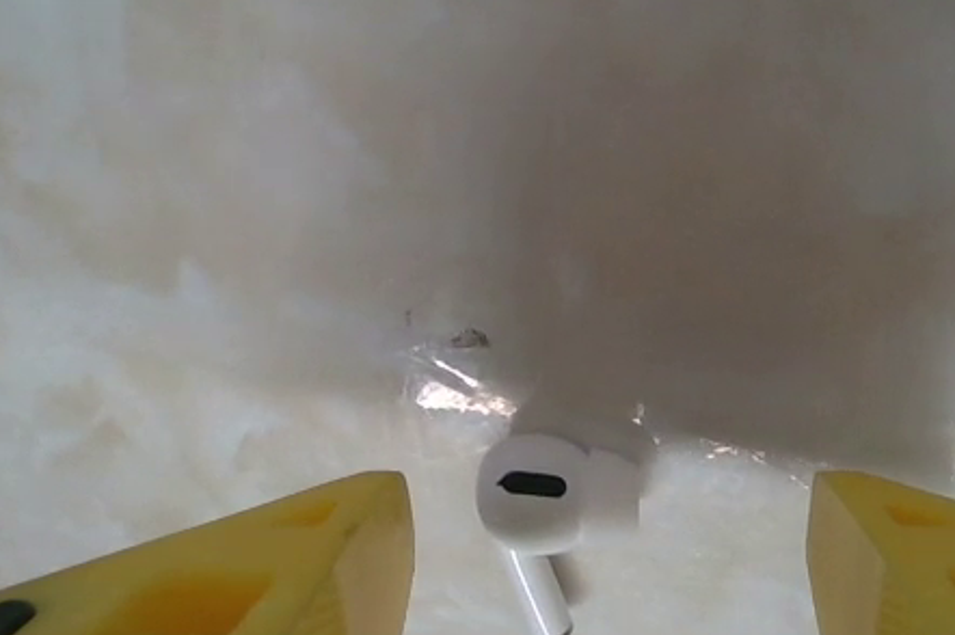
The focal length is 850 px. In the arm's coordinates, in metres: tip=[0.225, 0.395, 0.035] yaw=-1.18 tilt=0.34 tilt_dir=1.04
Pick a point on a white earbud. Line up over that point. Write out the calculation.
White earbud: at (545, 500)
Spot straight below the gripper: (647, 415)
Error right in the image: about -0.012 m
Error up in the image: about -0.007 m
Image right, in the arm's axes = (cos(yaw), sin(yaw)) = (cos(-1.18), sin(-1.18)) = (0.381, -0.925)
Image up, in the arm's axes = (-sin(yaw), cos(yaw)) = (0.925, 0.381)
Move = error right * image right + error up * image up = -0.012 * (0.381, -0.925) + (-0.007) * (0.925, 0.381) = (-0.011, 0.008) m
Goal = tip + move = (0.225, 0.395) + (-0.011, 0.008) = (0.214, 0.403) m
Distance to move = sqrt((-0.011)^2 + 0.008^2) = 0.014 m
Lined up to begin with (within 0.02 m)? 0.014 < 0.02, so yes
